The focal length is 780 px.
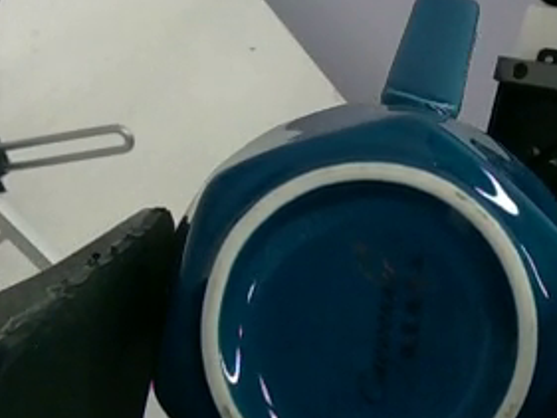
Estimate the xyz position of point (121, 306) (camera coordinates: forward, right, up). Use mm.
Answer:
(124, -23, -14)

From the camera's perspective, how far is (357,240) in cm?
11.6

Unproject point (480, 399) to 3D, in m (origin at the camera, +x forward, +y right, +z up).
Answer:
(0.112, 0.029, -0.028)

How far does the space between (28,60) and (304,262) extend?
0.419 meters

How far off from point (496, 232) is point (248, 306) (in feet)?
0.124

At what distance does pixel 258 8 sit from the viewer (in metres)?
0.703

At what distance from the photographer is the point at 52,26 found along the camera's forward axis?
1.710 feet

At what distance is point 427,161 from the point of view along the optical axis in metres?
0.112

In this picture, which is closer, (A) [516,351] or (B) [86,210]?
(A) [516,351]

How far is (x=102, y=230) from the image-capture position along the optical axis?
47.9cm

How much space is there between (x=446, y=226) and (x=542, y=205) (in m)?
0.018

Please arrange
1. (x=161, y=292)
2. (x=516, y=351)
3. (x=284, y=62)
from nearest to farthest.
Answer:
(x=516, y=351)
(x=161, y=292)
(x=284, y=62)

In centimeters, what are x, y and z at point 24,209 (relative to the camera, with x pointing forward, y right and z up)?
(45.0, -13.5, 0.1)

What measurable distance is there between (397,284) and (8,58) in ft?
1.387

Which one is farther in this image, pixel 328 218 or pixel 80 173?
pixel 80 173

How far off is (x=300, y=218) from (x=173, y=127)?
450 millimetres

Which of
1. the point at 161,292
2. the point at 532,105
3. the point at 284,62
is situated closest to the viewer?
the point at 161,292

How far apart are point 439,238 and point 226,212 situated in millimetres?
32

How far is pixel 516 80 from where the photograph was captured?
25.9cm

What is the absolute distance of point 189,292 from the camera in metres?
0.119

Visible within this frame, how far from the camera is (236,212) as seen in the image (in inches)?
4.63

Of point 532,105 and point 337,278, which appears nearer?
point 337,278

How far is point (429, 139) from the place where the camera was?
0.116 meters
